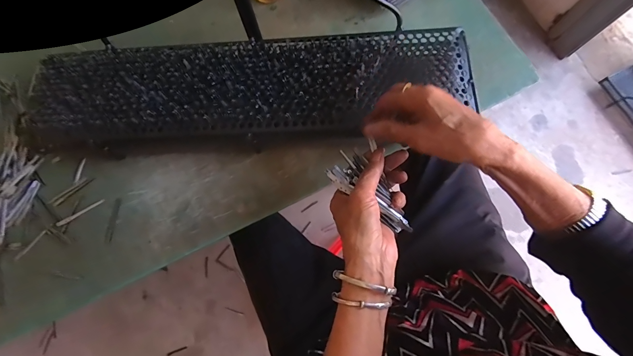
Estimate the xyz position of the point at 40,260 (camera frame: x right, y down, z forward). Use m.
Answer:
(-0.399, 0.120, 0.430)

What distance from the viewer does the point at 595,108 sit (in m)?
1.169

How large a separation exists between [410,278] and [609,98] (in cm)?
119.2

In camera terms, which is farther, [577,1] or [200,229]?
[577,1]

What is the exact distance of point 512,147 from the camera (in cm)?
27.1

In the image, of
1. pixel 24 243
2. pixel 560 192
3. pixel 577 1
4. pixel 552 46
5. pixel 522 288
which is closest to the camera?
pixel 560 192

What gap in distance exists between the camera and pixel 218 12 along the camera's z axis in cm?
52.6

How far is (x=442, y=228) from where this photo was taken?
51.8 centimetres

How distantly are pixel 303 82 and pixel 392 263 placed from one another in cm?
24.6

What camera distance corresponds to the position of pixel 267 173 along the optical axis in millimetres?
450

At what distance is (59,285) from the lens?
1.371 ft

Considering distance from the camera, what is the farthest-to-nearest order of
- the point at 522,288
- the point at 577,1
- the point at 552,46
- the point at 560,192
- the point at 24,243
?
the point at 552,46 > the point at 577,1 > the point at 24,243 > the point at 522,288 > the point at 560,192

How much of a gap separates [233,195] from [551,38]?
4.661 feet

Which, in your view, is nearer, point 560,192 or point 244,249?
point 560,192

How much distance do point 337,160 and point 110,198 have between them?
13.70 inches

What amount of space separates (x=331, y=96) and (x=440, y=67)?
16.3 centimetres

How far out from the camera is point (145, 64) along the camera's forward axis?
402 millimetres

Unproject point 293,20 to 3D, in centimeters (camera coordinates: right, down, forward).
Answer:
(-4.0, -27.4, 51.6)

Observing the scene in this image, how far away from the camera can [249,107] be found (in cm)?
38.3

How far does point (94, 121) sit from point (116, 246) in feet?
0.599

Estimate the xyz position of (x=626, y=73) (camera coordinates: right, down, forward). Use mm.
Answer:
(1106, -373, 1060)

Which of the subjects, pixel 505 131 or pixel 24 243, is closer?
pixel 24 243

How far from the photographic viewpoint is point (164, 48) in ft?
1.393
